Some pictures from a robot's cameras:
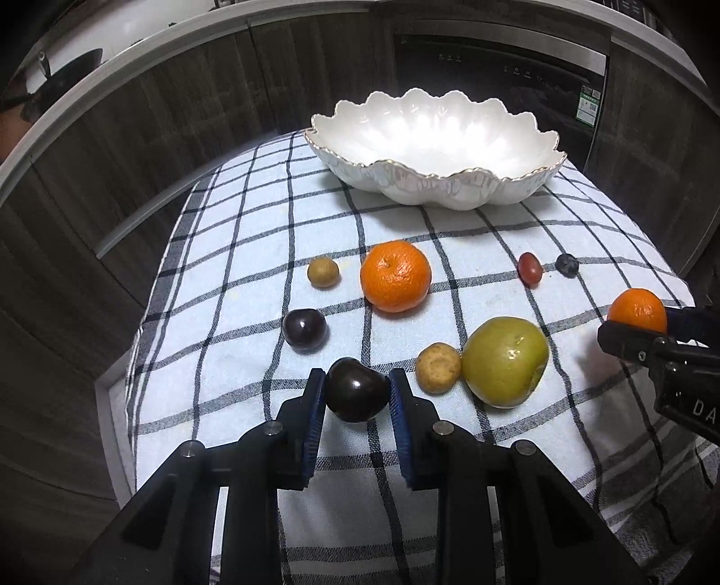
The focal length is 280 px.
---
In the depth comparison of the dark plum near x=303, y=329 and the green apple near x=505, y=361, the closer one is the green apple.
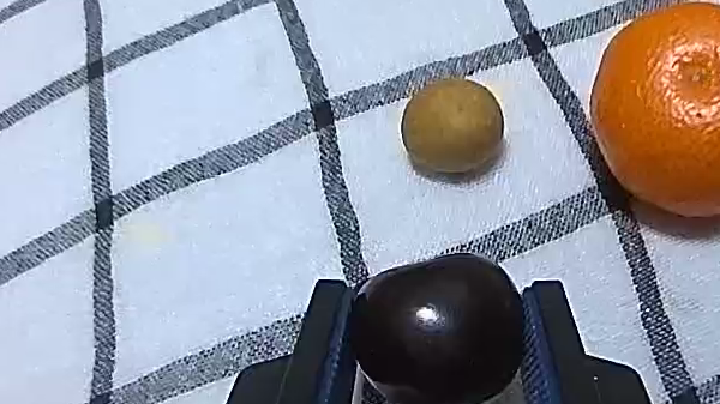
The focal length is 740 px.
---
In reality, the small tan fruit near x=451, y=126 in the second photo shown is 0.9 inches wide.
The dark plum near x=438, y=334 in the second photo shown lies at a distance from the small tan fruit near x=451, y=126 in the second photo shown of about 2.5 inches.
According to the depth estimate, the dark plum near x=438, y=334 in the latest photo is 4.3 inches from the camera.
